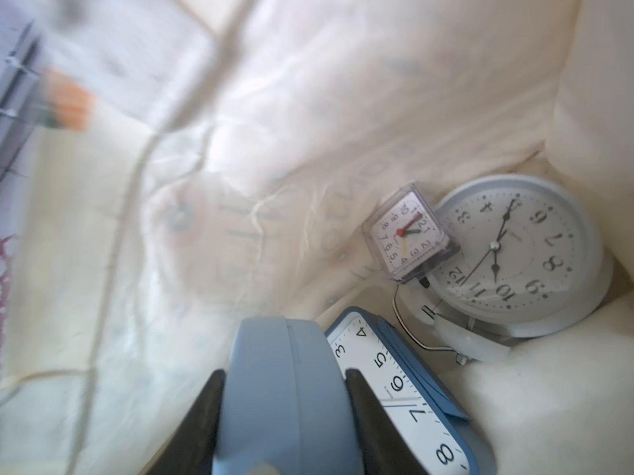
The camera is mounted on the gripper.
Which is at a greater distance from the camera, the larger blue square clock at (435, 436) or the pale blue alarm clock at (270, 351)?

the larger blue square clock

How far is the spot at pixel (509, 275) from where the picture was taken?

216 mm

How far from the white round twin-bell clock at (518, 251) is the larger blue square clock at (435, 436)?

138 mm

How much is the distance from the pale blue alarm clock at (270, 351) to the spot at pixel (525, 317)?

197 mm

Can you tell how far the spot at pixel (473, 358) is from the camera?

223 mm

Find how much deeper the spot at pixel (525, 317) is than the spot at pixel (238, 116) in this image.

97 mm

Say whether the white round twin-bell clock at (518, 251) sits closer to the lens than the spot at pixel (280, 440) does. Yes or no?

no

